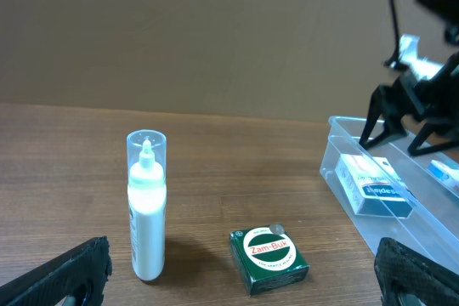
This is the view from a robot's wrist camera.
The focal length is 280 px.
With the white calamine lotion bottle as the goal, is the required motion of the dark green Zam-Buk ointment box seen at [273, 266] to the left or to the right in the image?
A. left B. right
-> A
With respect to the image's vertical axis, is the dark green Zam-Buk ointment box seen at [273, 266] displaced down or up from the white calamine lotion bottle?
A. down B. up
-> A
